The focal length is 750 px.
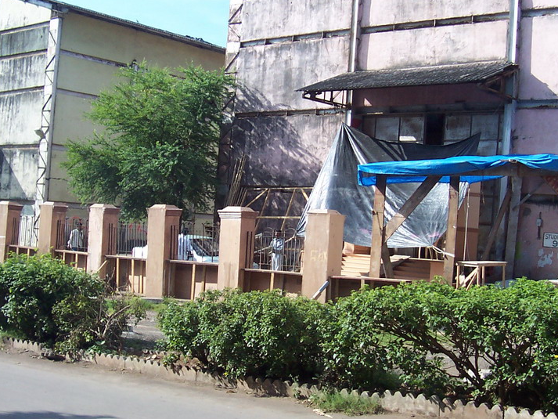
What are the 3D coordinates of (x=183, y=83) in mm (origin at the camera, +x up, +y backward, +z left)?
(4251, -25311, 3222)

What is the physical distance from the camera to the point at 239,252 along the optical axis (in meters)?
16.8

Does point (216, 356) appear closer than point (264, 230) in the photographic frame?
Yes

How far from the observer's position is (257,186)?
24.9m

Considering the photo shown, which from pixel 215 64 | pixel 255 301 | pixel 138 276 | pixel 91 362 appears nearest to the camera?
pixel 255 301

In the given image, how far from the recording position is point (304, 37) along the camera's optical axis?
78.5 ft

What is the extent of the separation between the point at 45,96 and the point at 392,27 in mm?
15041

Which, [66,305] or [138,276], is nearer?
[66,305]

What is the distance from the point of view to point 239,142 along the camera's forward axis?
83.0 feet

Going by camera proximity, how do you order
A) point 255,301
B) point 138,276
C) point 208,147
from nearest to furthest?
point 255,301, point 138,276, point 208,147

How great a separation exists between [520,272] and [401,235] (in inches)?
142

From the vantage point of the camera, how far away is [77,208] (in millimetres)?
30272

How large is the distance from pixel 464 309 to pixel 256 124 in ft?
58.9

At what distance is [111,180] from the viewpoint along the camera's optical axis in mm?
25764

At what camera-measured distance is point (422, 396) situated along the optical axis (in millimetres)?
7863

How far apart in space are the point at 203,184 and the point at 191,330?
16.3 meters

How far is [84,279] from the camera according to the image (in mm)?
11733

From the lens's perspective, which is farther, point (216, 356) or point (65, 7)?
point (65, 7)

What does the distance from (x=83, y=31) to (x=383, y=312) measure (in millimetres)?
25630

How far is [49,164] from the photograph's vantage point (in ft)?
97.6

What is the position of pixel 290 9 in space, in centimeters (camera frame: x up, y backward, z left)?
(648, -2427, -38)

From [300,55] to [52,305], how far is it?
14372 millimetres

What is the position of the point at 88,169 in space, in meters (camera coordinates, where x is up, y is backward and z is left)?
(1.37, -25.69, 6.52)
